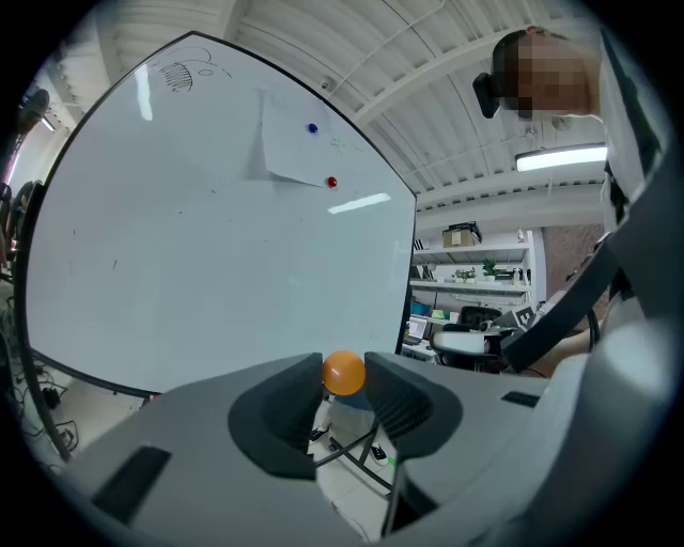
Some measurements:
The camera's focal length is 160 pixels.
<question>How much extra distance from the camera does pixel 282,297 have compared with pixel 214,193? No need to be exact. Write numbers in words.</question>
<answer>Four inches</answer>
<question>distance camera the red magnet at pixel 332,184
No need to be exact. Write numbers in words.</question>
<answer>Seventeen inches</answer>
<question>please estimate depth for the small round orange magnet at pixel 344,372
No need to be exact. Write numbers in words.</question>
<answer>Four inches</answer>
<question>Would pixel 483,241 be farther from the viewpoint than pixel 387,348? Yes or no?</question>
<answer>Yes</answer>
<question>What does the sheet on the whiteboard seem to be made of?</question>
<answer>White paper</answer>
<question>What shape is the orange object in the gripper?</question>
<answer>It looks round, like a ball.</answer>
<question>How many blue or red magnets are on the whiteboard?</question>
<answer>There are two.</answer>
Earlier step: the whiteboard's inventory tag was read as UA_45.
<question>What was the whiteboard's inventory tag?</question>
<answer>UA_45</answer>
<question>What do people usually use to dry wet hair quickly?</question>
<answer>A hair dryer</answer>
